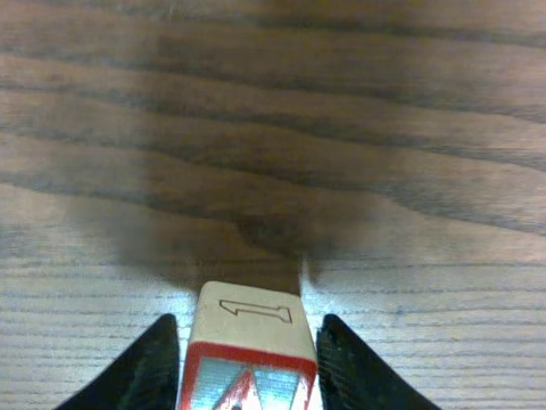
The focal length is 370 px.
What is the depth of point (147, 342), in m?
0.08
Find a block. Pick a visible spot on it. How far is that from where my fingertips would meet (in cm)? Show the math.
Where the fingertips would meet: pixel (241, 336), depth ≈ 9.5 cm
Block: pixel (250, 351), depth ≈ 8.0 cm
Forward = object depth − fingertip depth = 8.0 − 9.5 = -1.5 cm
Right of the fingertips ≈ 0.2 cm
Down from the fingertips ≈ -0.2 cm
Straight-line distance = √(forward² + right² + down²) = √((-1.5)² + 0.2² + (-0.2)²) = 1.5 cm
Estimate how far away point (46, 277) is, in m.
0.11
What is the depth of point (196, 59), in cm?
9.4
